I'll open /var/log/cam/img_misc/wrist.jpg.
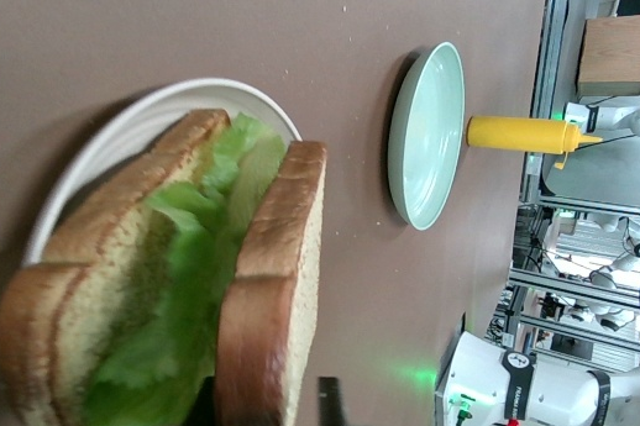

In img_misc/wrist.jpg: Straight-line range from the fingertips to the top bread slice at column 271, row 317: 5.3 cm.
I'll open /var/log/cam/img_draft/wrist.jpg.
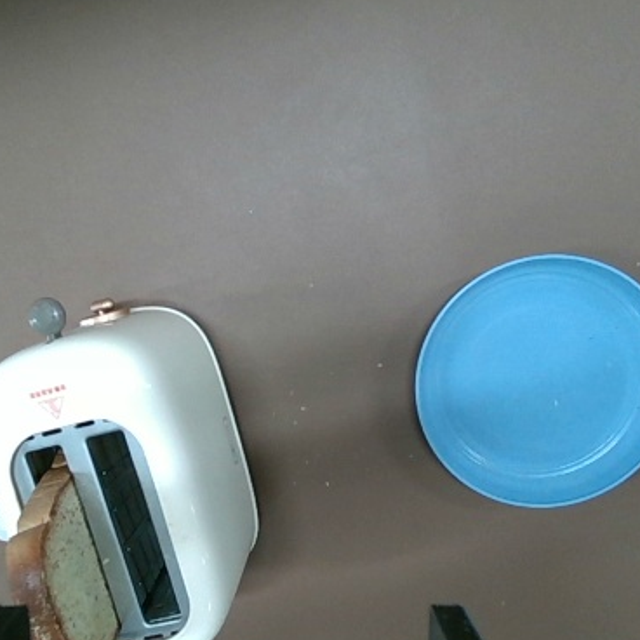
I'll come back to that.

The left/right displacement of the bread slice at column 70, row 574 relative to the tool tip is 10.7 cm to the left.
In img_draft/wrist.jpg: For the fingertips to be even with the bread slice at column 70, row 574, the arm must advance 21.4 cm.
